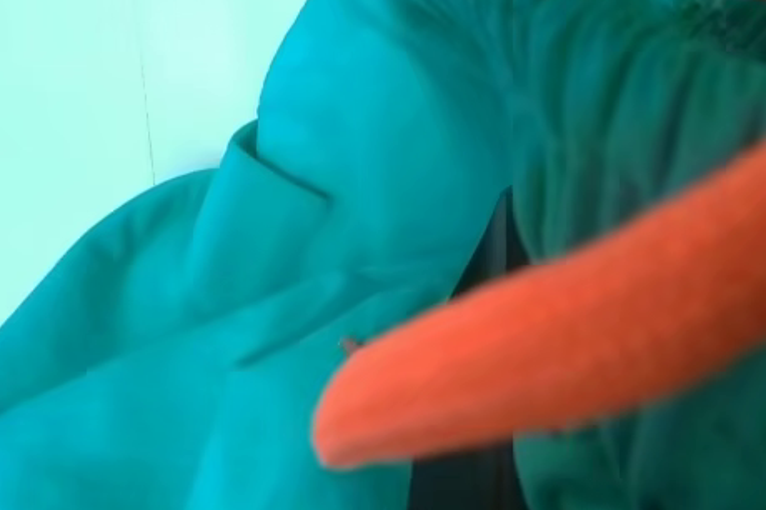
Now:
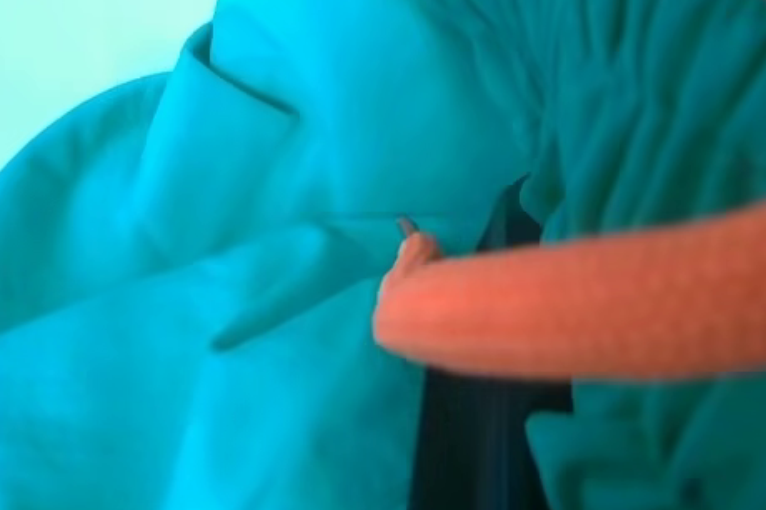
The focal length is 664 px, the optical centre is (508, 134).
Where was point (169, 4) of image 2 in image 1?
[214, 102]
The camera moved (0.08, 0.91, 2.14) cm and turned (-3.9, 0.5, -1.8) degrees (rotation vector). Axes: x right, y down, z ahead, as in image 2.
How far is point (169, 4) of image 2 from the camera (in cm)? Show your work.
In image 1: (214, 102)
Lens distortion: small
Without the rotation = (214, 102) rotated by (3.9, -0.5, 1.8) degrees = (207, 47)
Parallax in y = 47 − 4 = 43 px
Pixels from centre = 47 − 134 = -87 px
Depth = (focal length × move down − pixels from centre × move ahead) ÷ parallax = (664 × 0.91 − (-87) × 2.14) ÷ 43 = (604.24 − (-186.18)) ÷ 43 = 790.42 ÷ 43 = 18.4 cm
